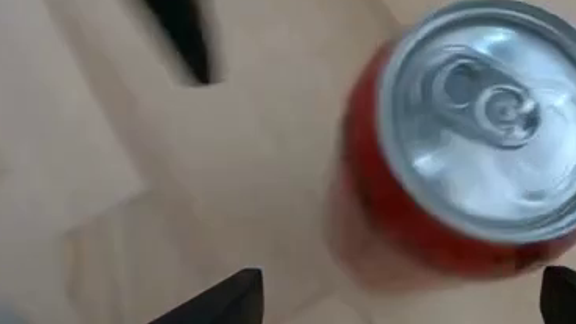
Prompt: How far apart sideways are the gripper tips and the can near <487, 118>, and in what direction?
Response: Estimate: 0.016 m to the right.

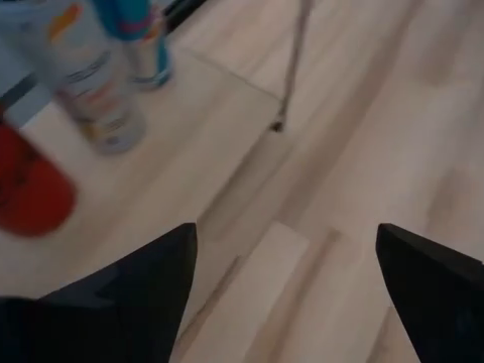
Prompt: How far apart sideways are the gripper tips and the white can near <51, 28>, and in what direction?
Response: Estimate: 0.129 m to the left.

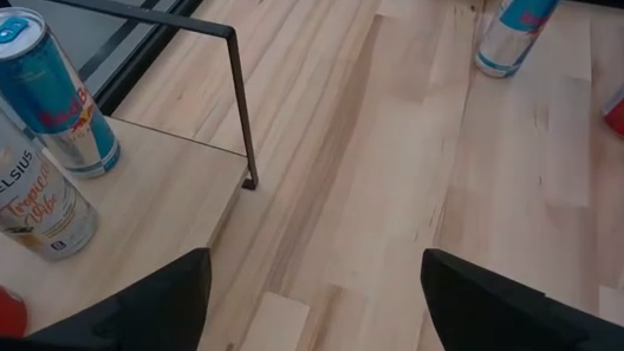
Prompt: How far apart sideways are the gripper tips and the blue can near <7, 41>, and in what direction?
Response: Estimate: 0.191 m to the left.

